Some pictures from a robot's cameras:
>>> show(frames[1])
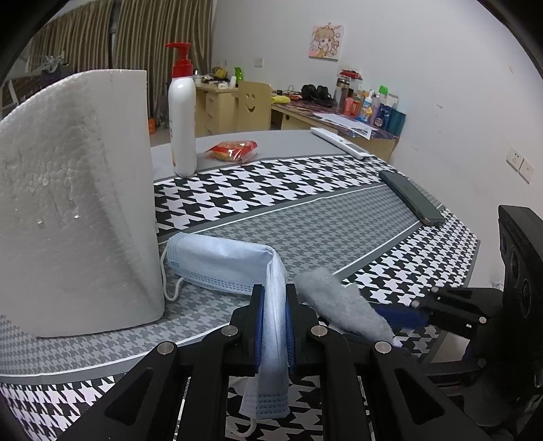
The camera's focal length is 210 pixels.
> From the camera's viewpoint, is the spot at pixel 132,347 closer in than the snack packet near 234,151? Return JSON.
{"answer": true}
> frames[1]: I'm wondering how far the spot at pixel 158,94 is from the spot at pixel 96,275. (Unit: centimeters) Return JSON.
{"answer_cm": 366.3}
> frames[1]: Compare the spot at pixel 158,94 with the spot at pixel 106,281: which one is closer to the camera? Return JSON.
{"answer": "spot at pixel 106,281"}
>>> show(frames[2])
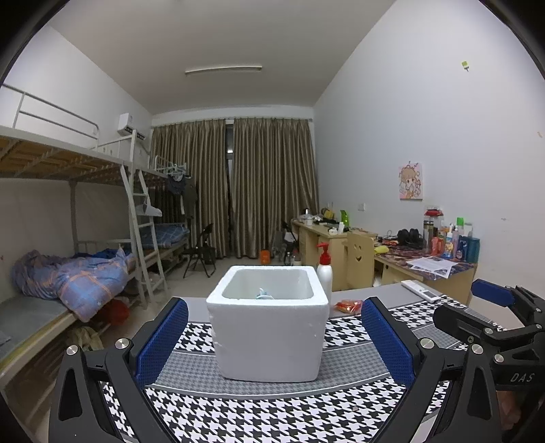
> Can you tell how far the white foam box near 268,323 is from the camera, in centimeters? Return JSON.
{"answer_cm": 26.5}
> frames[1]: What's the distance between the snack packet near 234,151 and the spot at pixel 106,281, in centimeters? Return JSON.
{"answer_cm": 28.2}
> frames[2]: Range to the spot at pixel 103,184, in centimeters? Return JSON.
{"answer_cm": 215.8}
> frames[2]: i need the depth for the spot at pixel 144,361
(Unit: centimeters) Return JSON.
{"answer_cm": 6.0}
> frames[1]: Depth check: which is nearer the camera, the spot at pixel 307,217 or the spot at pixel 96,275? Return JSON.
{"answer": "spot at pixel 96,275"}
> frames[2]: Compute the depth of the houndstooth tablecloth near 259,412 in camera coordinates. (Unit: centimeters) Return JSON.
{"answer_cm": 22.6}
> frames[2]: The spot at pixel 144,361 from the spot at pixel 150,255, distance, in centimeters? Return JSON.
{"answer_cm": 202.4}
